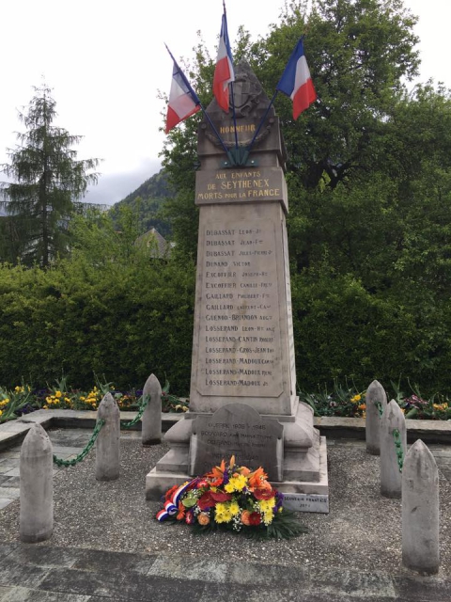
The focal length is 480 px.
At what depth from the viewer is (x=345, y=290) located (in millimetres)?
8727

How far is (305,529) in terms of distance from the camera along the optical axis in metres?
4.14

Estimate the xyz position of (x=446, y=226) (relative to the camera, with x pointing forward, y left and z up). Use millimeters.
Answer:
(10820, -5014, 1693)

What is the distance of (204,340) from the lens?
5.16 meters

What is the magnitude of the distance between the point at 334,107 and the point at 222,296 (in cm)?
1160

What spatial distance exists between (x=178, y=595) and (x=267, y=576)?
657 mm

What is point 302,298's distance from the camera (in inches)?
350

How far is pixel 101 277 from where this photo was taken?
10.5 meters

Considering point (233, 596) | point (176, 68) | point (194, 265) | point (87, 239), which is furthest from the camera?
point (87, 239)

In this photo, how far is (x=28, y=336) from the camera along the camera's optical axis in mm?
9961

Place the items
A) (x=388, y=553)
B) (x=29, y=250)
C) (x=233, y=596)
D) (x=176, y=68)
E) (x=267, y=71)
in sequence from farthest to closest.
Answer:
(x=29, y=250) > (x=267, y=71) > (x=176, y=68) > (x=388, y=553) > (x=233, y=596)

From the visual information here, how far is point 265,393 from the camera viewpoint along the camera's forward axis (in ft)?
16.4

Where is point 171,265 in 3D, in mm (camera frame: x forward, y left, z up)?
(11352, 1284, 838)

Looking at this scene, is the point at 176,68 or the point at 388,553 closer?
the point at 388,553

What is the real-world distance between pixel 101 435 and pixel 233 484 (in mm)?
1873

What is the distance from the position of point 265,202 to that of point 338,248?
955 centimetres

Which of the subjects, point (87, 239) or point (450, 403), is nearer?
point (450, 403)

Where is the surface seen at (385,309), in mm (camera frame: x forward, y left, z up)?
(8508, -2854, -159)

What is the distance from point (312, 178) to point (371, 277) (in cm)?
545

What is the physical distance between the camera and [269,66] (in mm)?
14320

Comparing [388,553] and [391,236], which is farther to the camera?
[391,236]

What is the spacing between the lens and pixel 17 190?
2612cm

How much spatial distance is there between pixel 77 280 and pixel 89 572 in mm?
7506
